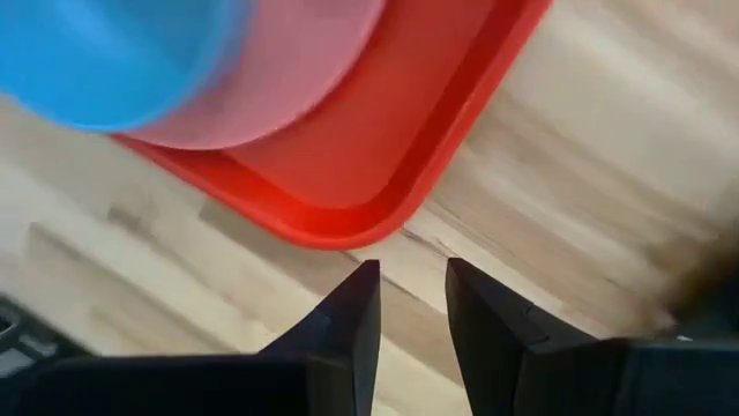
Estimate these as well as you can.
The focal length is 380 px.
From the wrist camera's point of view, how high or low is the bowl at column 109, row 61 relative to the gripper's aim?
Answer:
The bowl at column 109, row 61 is 6.1 cm up.
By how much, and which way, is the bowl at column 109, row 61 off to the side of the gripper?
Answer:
Close to 16.9 cm left.
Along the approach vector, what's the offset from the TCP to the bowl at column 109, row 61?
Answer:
14.0 cm or so.
